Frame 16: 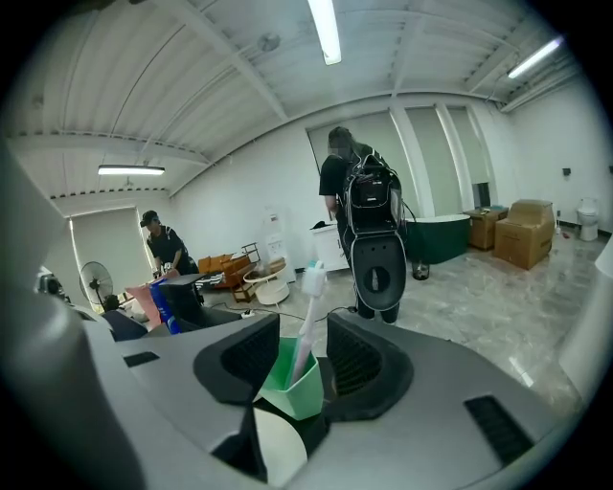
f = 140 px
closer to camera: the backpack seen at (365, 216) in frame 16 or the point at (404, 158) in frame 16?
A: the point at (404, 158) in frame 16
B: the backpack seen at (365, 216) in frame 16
B
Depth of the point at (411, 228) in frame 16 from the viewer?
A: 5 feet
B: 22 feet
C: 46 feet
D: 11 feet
A
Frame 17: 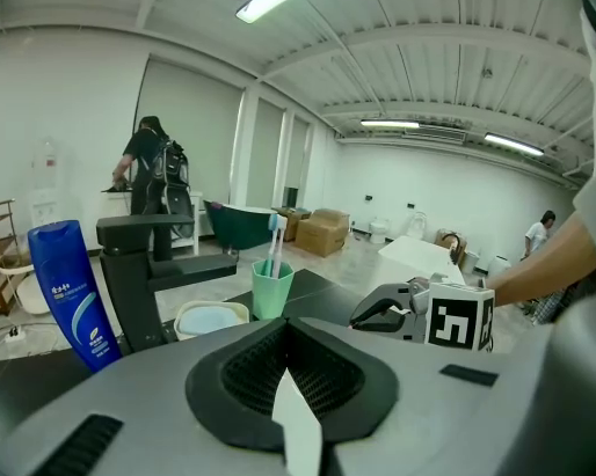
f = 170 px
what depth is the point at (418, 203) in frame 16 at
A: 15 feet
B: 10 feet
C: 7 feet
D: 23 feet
C
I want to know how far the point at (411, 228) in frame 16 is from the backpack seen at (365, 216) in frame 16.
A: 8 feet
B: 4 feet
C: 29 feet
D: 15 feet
B
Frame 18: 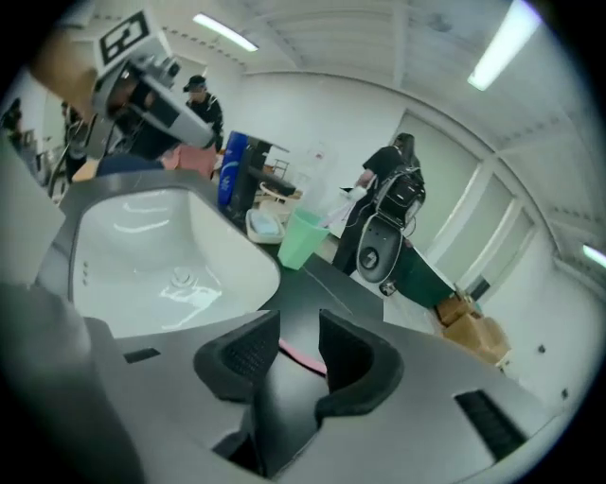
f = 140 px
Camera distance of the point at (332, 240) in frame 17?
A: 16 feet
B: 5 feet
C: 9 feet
C
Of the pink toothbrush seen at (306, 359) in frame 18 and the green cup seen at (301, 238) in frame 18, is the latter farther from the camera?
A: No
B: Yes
B
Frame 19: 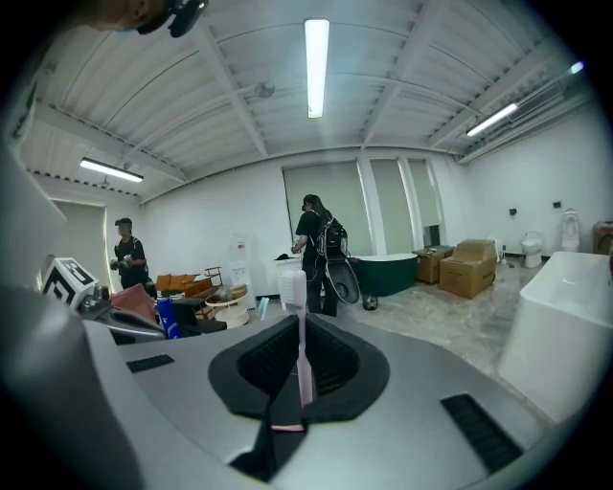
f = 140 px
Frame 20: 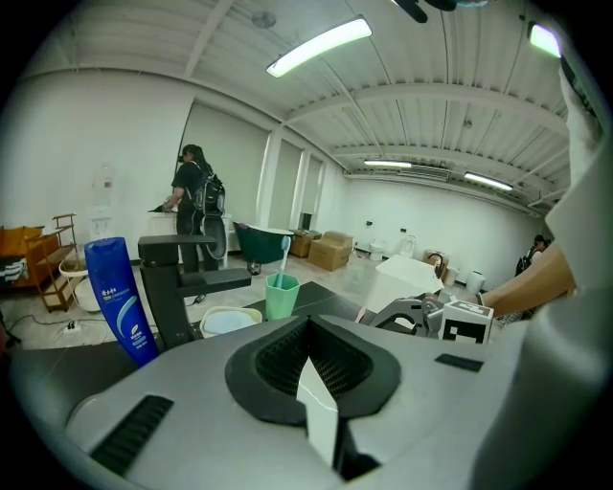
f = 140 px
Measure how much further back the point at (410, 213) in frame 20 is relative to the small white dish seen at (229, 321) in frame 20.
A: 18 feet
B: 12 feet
B
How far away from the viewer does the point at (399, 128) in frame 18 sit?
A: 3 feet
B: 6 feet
B
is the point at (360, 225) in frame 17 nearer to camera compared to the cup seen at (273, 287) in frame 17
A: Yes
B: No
B
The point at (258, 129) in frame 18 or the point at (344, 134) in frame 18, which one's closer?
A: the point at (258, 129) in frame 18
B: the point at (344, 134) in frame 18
B
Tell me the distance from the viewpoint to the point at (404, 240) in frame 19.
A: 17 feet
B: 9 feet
B
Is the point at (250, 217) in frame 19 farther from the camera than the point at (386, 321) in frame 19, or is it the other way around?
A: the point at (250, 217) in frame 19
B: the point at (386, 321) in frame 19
A
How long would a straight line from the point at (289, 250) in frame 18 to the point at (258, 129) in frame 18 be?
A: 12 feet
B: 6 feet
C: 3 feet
A
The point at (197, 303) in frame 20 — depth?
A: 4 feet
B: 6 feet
A
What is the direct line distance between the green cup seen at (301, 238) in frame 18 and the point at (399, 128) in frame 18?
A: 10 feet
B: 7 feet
A
